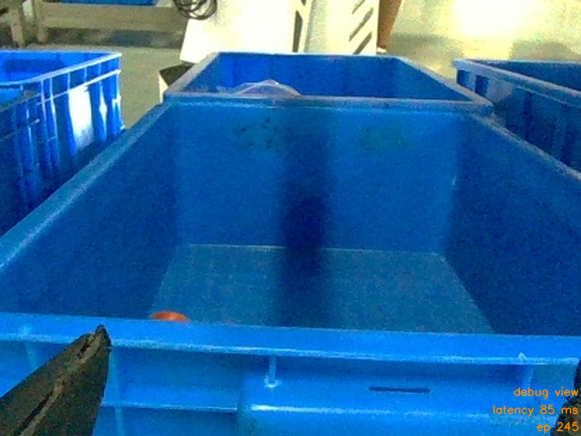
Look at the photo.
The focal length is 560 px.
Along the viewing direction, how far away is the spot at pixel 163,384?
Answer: The depth is 0.186 m.
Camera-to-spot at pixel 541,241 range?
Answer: About 0.410 m.
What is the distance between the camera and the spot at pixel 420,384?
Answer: Around 0.185 m.
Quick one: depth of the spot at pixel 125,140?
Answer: I'd estimate 0.412 m.
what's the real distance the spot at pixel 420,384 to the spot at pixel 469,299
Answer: About 0.377 m.
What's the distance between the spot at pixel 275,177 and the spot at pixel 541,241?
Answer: It comes to 0.274 m.
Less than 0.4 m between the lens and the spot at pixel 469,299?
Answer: No
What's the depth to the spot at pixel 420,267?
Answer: It's roughly 0.598 m from the lens.
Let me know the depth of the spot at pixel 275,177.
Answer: 0.593 m.
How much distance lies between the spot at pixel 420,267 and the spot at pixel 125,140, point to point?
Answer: Somewhere around 0.336 m.
